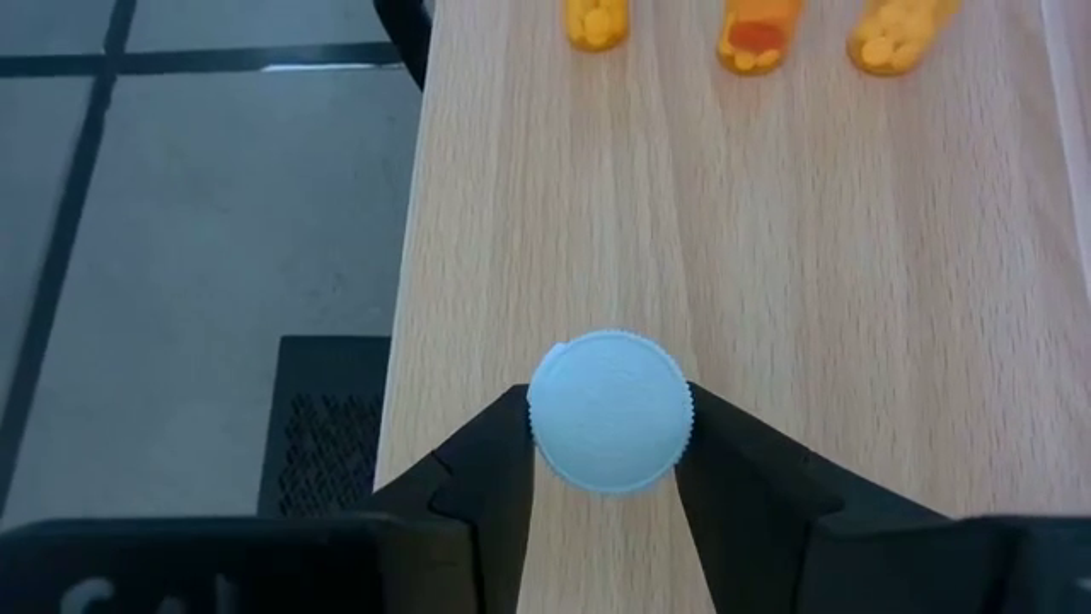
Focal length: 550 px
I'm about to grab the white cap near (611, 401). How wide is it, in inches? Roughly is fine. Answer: 1
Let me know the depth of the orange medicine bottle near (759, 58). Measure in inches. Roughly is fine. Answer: 7
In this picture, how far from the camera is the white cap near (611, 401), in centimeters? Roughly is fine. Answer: 9
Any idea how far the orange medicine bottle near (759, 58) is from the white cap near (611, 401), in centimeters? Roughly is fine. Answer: 13
